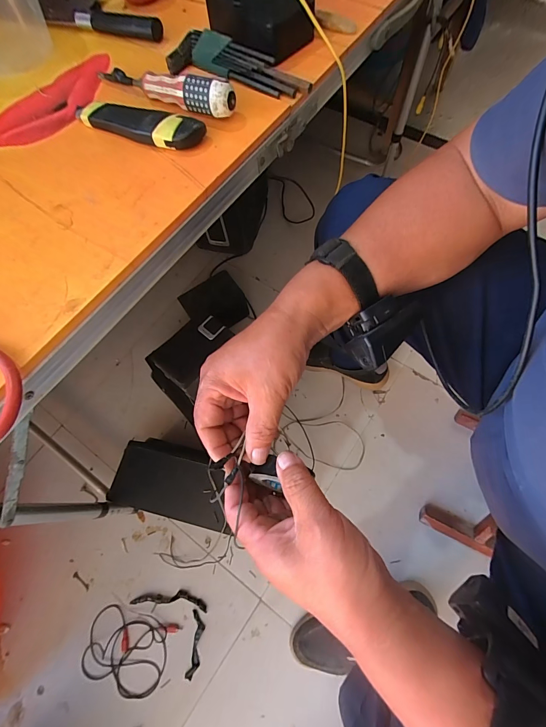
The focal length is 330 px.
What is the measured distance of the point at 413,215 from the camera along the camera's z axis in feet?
0.860

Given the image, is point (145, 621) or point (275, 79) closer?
point (275, 79)

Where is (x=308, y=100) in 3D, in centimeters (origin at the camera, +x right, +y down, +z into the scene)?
(4.2, -30.9, 38.3)

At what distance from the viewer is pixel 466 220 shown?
25.8 centimetres

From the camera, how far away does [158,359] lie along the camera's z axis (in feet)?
2.068

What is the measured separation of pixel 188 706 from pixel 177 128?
89.5cm

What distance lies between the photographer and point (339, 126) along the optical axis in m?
1.048

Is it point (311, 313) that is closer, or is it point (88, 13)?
point (311, 313)

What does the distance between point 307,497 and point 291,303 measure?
0.144 m

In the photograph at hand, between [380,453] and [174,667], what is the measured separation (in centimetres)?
57.5

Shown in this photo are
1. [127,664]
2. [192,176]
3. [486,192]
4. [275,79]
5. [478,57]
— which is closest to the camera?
[486,192]

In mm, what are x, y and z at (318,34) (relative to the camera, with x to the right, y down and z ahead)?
(53, -387, 383)

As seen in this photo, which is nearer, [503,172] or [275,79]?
[503,172]

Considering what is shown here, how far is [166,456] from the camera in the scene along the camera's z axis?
2.070 feet

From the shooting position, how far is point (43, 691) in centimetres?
59.6

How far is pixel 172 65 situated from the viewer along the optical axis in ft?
1.280

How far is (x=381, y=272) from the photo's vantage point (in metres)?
0.271

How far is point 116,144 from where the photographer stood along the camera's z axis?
35.3 centimetres

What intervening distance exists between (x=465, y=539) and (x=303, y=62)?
828 mm

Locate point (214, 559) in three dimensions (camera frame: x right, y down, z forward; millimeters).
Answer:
(-115, 388, 644)

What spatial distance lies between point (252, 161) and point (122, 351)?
0.642 meters

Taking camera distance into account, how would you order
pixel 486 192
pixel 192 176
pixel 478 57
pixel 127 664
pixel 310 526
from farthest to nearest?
pixel 478 57 > pixel 127 664 > pixel 192 176 > pixel 486 192 > pixel 310 526

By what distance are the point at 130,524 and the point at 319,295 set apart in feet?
2.236
